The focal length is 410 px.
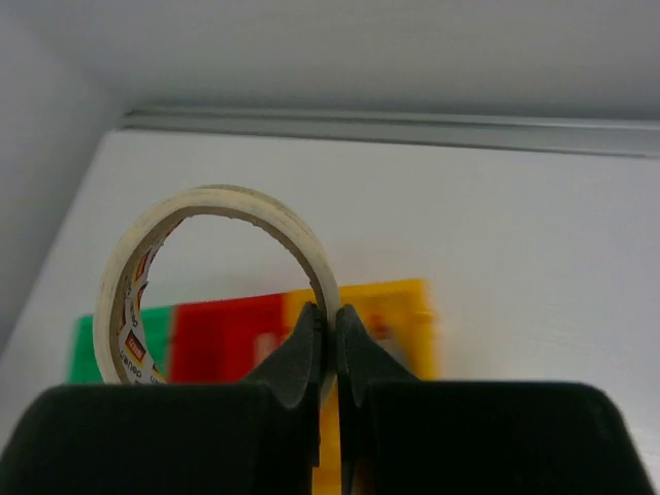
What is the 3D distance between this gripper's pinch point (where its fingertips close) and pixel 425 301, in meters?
0.189

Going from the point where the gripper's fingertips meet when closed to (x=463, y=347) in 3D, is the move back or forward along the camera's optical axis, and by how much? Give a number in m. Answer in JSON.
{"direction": "forward", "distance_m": 0.224}

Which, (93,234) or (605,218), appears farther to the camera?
(93,234)

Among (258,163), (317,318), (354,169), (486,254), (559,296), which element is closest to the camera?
(317,318)

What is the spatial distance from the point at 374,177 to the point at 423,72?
126mm

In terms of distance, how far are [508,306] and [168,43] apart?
513 mm

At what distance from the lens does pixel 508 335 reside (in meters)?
0.364

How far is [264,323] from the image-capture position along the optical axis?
42.1 cm

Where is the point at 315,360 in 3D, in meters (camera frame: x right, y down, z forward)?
(-0.005, 0.025, 0.092)

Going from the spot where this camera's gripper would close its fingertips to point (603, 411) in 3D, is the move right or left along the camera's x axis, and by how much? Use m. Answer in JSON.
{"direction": "right", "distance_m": 0.024}

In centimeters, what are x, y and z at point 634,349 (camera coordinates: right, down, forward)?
(24.8, 8.2, 33.2)

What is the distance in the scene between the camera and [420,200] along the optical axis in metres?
0.436

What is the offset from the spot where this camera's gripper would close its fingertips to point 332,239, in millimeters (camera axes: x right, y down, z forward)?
(-1, -35, 302)

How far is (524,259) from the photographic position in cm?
38.3

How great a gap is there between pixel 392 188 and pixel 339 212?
6.5cm

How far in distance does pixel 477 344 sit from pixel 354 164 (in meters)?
0.242

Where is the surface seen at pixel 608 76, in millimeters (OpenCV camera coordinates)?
(262, -167, 384)

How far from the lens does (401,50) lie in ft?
1.395

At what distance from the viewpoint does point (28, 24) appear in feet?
1.839

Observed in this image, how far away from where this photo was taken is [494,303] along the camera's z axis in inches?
14.84

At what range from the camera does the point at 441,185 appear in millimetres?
435

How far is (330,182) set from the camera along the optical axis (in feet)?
1.570

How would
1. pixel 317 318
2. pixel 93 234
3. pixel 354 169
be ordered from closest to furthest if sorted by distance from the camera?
pixel 317 318 < pixel 354 169 < pixel 93 234

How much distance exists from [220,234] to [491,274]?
31.5 cm

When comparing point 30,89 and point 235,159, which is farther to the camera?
point 30,89

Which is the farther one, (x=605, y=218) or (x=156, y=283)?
(x=156, y=283)

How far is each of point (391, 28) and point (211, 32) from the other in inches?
8.58
